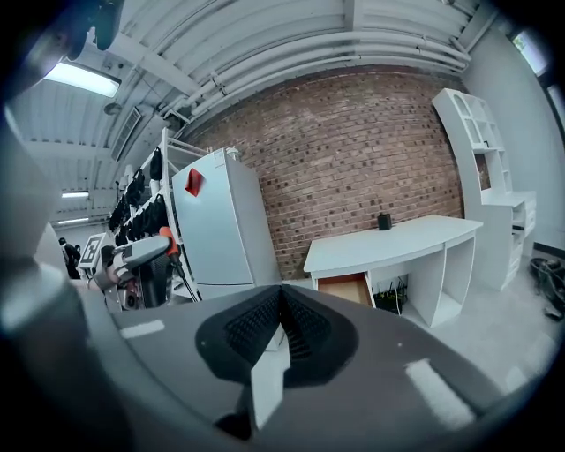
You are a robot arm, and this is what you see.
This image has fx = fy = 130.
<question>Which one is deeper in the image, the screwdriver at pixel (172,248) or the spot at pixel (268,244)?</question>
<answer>The spot at pixel (268,244) sits farther back.</answer>
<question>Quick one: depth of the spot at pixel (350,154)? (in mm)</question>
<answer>About 1063 mm.</answer>
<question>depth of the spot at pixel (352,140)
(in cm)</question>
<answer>Around 103.9 cm.</answer>
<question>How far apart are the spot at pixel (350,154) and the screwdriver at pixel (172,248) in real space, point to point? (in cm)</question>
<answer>About 135.5 cm apart.</answer>
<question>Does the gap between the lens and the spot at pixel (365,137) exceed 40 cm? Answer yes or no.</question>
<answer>yes</answer>
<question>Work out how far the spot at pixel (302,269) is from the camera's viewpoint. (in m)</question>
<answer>Its depth is about 1.303 m.</answer>
